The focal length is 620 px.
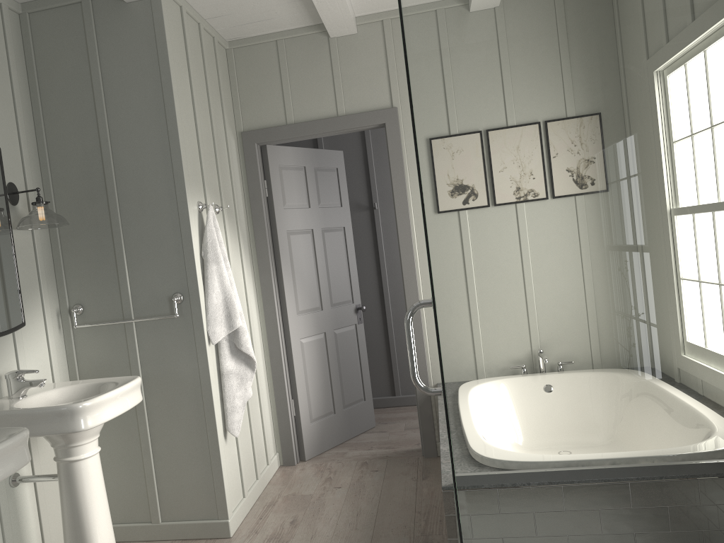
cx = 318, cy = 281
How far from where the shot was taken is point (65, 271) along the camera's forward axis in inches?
126

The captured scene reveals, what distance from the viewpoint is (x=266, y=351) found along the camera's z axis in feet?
13.4

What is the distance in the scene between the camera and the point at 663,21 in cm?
96

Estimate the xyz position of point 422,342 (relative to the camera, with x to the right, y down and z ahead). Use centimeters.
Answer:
(65, 38, 390)

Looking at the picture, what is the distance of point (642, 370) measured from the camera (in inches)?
39.3

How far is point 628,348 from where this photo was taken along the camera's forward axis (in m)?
1.00

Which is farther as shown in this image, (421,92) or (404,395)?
(404,395)

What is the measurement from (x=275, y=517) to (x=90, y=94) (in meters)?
2.37

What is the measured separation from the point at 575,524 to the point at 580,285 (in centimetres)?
39

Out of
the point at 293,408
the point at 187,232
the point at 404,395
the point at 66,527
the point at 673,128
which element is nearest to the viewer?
the point at 673,128

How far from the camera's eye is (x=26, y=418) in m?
2.39

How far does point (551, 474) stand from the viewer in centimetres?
103

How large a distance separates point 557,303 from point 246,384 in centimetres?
246

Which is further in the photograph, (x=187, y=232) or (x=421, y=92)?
(x=187, y=232)

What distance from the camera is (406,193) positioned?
386 centimetres

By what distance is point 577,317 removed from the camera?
39.8 inches

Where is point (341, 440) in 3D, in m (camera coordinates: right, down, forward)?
(0.17, 1.13, 4.44)

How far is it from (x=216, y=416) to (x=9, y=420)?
3.26 ft

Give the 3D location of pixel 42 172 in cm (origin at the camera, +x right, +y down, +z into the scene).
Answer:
(-140, -56, 318)

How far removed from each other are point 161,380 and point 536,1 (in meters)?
2.61

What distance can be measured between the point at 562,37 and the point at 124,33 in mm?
2607

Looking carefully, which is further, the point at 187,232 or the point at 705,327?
the point at 187,232

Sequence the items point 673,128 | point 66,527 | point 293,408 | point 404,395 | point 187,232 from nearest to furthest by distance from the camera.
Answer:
point 673,128 → point 66,527 → point 187,232 → point 293,408 → point 404,395
